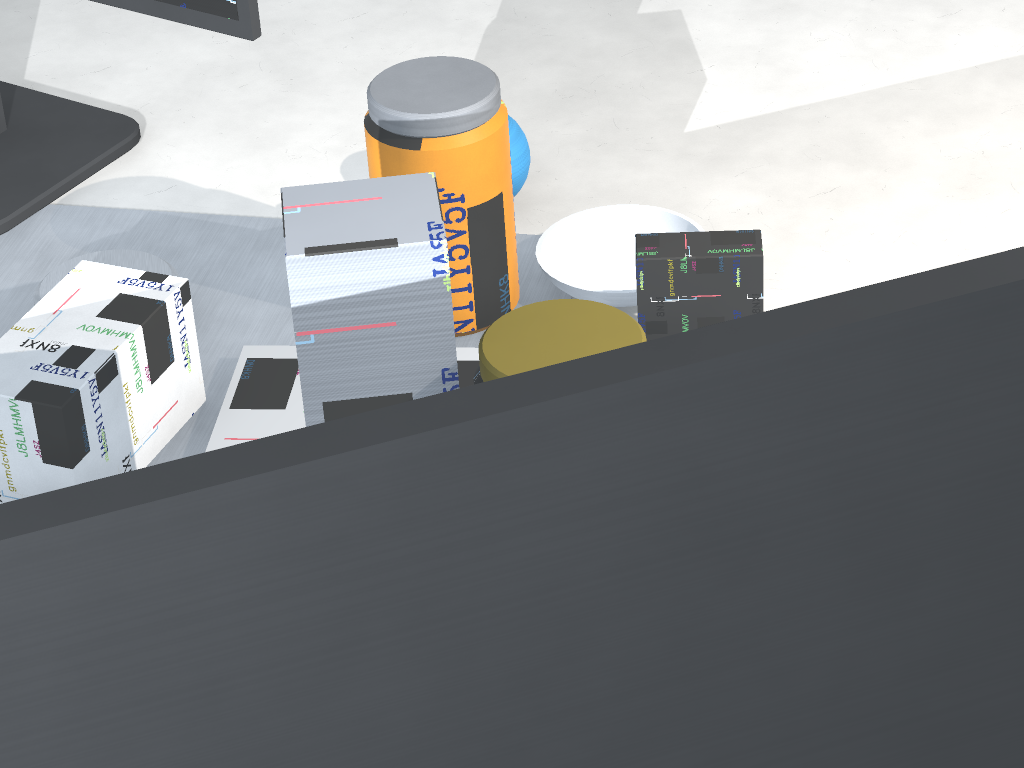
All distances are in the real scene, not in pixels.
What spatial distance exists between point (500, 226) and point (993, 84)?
0.428 m

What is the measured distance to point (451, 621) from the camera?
3.039ft

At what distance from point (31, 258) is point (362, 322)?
0.462 metres

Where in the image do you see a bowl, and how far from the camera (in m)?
[603, 250], 1.588 m

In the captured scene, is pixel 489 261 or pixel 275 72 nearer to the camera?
pixel 489 261

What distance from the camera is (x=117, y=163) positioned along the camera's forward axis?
1733 mm

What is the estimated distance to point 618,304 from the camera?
1522mm

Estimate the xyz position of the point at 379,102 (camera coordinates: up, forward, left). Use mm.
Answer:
(156, 1462, 73)

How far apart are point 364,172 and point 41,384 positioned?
0.397 metres

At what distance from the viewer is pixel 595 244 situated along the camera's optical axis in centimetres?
159.0

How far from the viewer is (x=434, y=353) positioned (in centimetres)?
124.5

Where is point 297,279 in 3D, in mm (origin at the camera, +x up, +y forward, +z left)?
(48, 1216, 99)

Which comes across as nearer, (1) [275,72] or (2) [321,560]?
(2) [321,560]

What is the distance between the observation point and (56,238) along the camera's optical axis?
5.417ft

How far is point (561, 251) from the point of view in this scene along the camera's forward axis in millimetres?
1577

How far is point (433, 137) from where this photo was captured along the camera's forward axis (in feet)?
4.771

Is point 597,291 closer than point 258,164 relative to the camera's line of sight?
Yes

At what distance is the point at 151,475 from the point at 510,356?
0.386m
